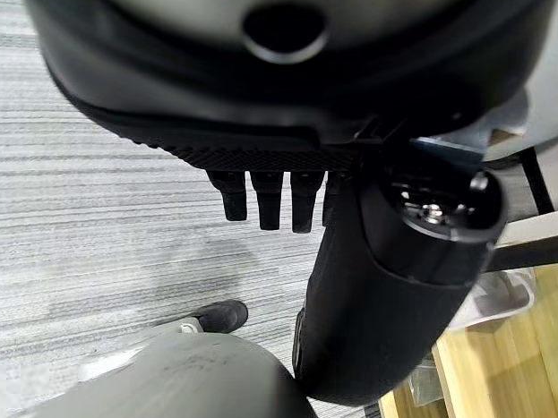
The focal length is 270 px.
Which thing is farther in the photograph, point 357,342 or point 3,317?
point 3,317

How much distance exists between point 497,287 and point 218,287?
0.45 metres

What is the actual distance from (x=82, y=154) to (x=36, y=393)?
0.42m

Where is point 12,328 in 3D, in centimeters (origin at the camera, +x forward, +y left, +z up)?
(45.8, 44.4, -19.9)

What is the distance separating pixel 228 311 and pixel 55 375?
301 millimetres

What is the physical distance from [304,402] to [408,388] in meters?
0.56

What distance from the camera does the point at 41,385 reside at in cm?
45.1

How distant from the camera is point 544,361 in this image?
14.72 inches

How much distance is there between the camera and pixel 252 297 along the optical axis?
21.50 inches

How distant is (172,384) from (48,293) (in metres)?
0.55

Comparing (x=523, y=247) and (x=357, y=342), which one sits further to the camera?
(x=523, y=247)

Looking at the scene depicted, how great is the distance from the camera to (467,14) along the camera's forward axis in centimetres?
3.7

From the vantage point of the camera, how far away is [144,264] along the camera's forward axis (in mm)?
517

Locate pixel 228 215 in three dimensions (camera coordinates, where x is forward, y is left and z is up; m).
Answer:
(0.196, 0.036, -0.005)

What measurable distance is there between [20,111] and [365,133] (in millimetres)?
699

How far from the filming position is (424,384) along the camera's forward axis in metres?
0.49

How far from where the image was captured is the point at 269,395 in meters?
0.08

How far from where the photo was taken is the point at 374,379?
0.06 meters

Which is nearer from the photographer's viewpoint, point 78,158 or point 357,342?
point 357,342

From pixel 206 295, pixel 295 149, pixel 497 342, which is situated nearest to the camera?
pixel 295 149

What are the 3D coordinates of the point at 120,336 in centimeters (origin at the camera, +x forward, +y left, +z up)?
(48.7, 28.0, -22.6)

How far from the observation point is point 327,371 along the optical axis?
68 mm

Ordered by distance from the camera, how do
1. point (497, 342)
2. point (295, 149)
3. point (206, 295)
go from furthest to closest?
point (206, 295) → point (497, 342) → point (295, 149)
